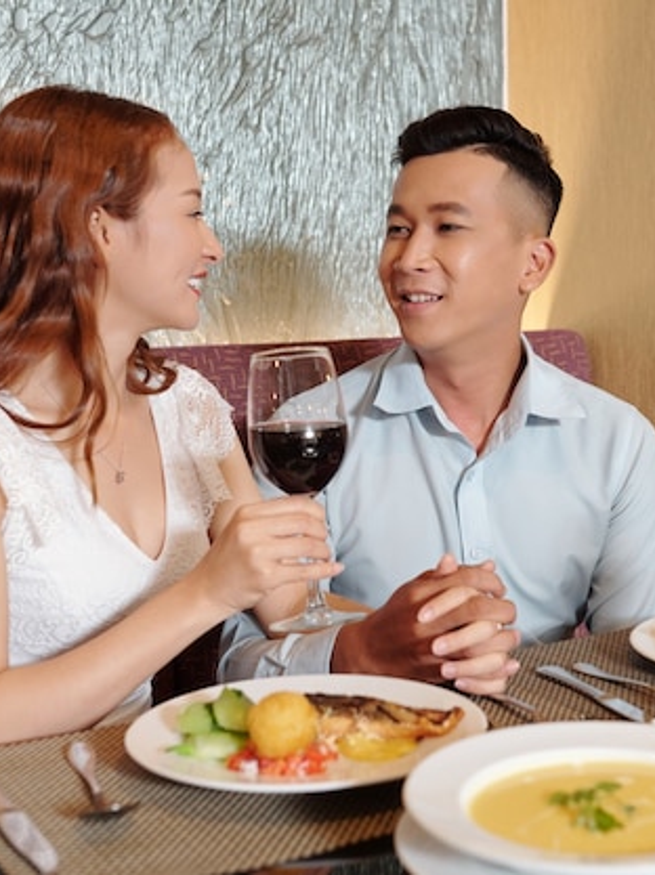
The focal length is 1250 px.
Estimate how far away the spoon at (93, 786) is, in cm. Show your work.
Edges: (66, 747), (123, 815)
Actual size parallel to the image plane ~ 7.3 cm
Size in pixels = sqrt((123 - 66)**2 + (815 - 747)**2) = 89 px
Distance = focal length * actual size / size in pixels = 1250 * 7.3 / 89 = 102.5 cm
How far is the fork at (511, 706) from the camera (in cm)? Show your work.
Edges: (485, 694), (535, 720)
Actual size parallel to the image plane ~ 5.5 cm
Size in pixels = sqrt((535 - 485)**2 + (720 - 694)**2) = 56 px
Distance = focal length * actual size / size in pixels = 1250 * 5.5 / 56 = 122.8 cm
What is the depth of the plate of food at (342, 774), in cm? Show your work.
Edges: (123, 744), (488, 724)
Actual size parallel to the image plane ~ 31.2 cm
Size in pixels = sqrt((488 - 123)**2 + (744 - 724)**2) = 366 px
Distance = focal length * actual size / size in pixels = 1250 * 31.2 / 366 = 106.6 cm
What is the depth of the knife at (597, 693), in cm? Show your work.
Edges: (540, 665), (644, 721)
Actual size parallel to the image plane ~ 11.9 cm
Size in pixels = sqrt((644 - 540)**2 + (721 - 665)**2) = 118 px
Distance = focal length * actual size / size in pixels = 1250 * 11.9 / 118 = 126.1 cm
